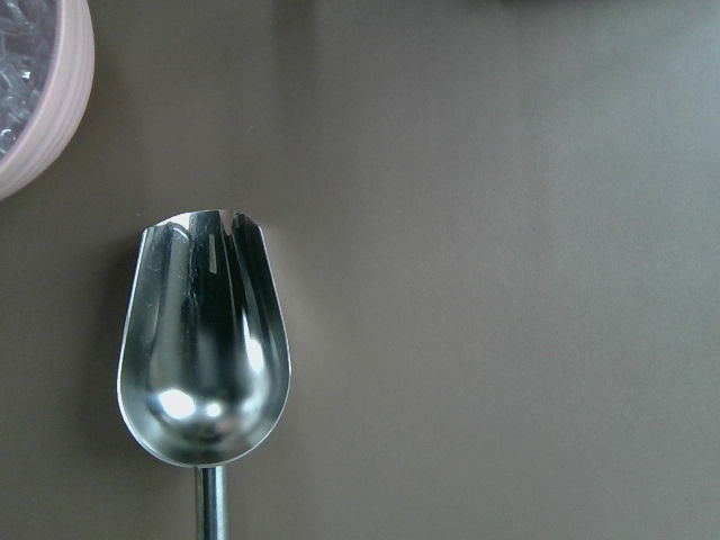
farther from camera: point (205,497) or point (558,407)?
point (558,407)
How far is the scoop at pixel (203,338) from me, looking through this camera?
310 millimeters or so.
What is the distance between the camera and point (254,489)?
Maybe 343 millimeters.
Between the scoop at pixel (203,338) and point (558,407), how far is it?
I get 234 millimeters.
Depth estimate for point (45,237), please.
The depth is 330 millimeters.
Let me know the depth of point (353,451).
344 millimeters.
What depth does the camera see point (107,347) at?
Depth: 335 millimeters.
How far are point (45,237) and point (421,289) from each other?
It's about 242 millimeters.
